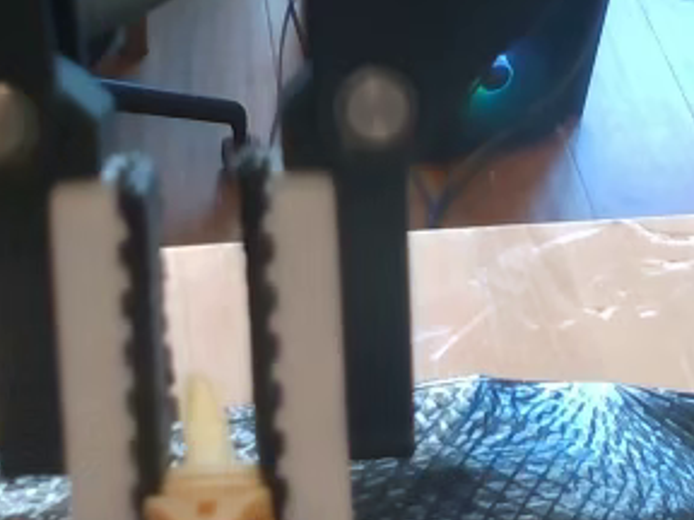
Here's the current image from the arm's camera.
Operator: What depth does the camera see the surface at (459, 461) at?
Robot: About 543 millimetres.
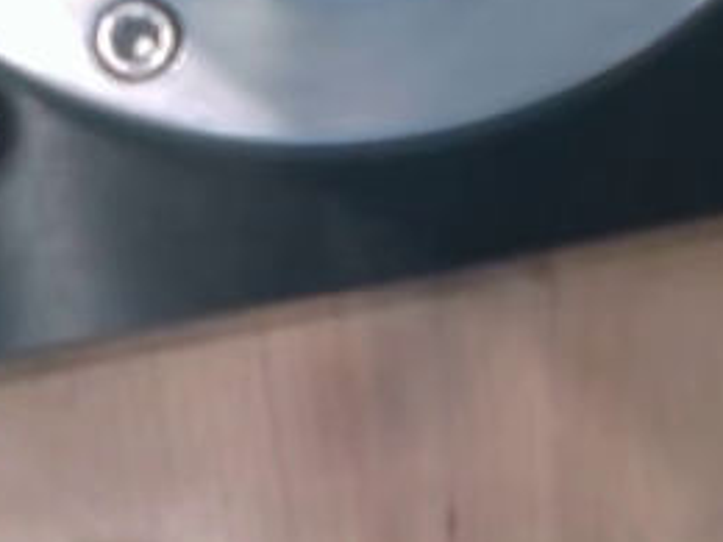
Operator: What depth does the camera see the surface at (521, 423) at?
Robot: About 173 millimetres.
